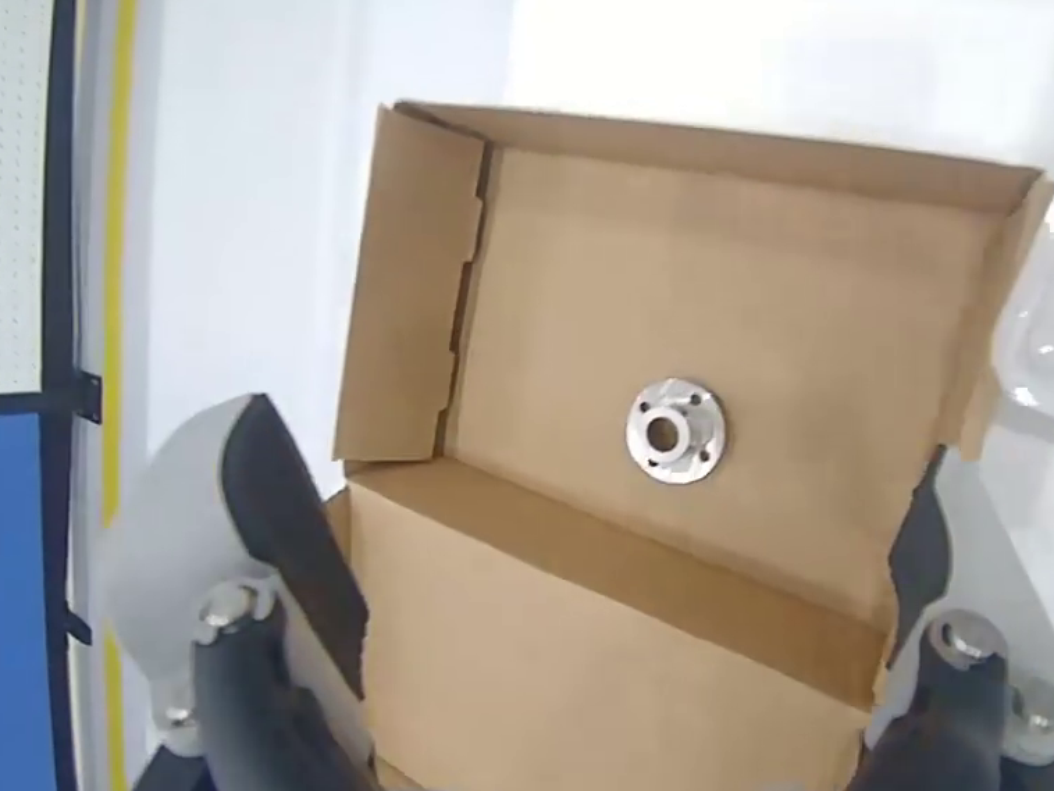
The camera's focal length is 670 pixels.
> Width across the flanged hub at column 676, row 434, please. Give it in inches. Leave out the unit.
1.9
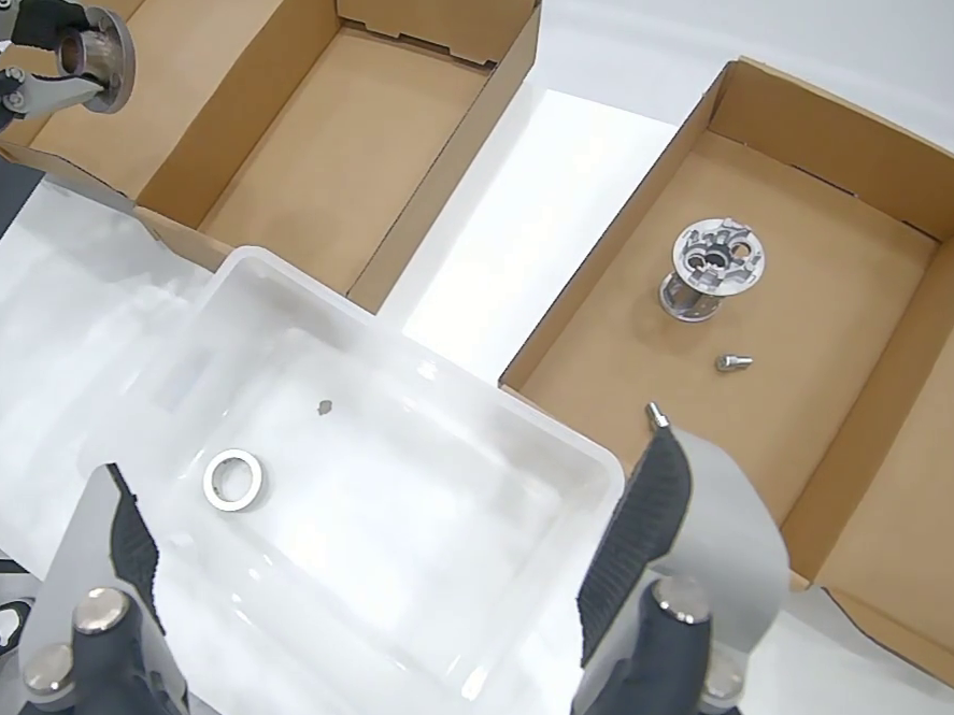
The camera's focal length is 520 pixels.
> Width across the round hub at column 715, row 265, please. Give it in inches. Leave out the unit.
2.1
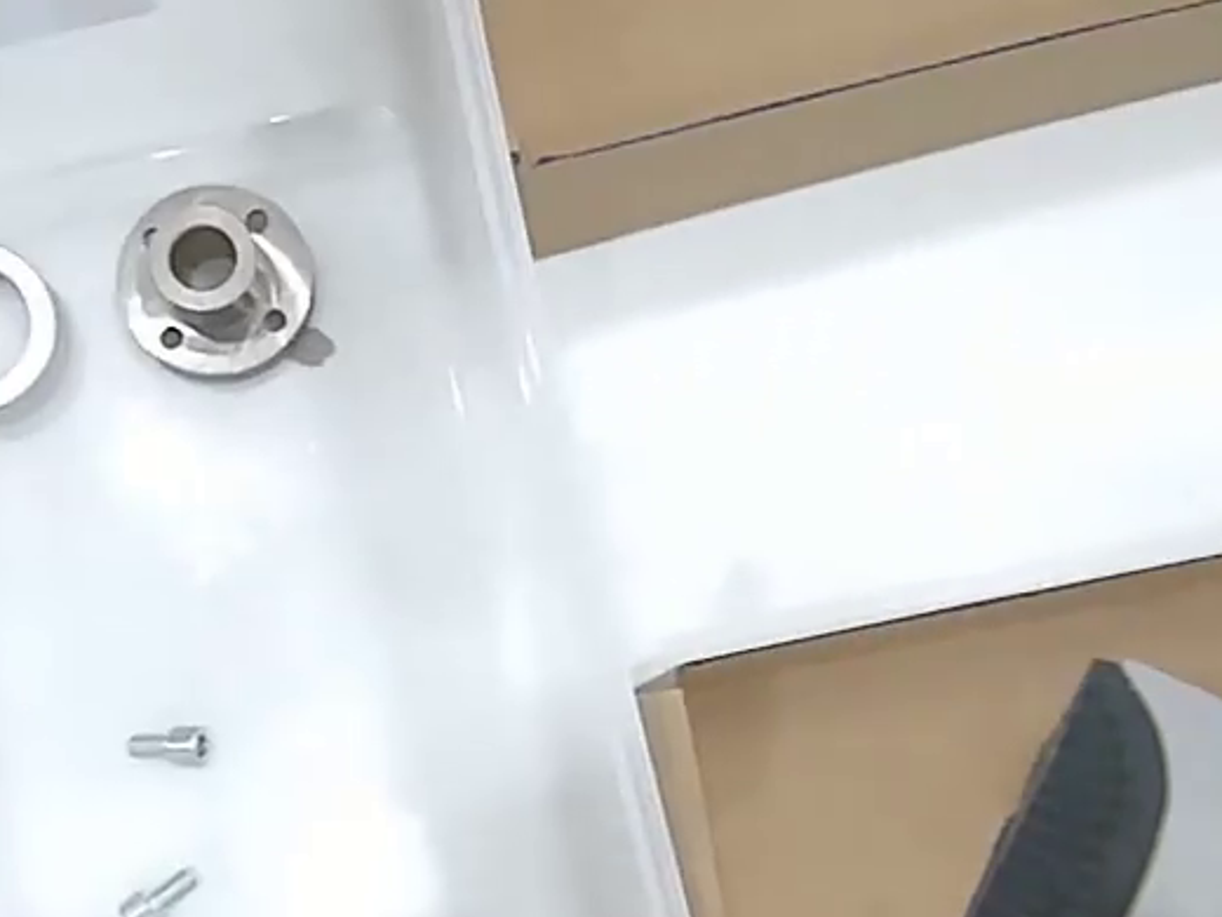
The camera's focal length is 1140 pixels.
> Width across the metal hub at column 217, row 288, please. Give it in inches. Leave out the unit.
2.2
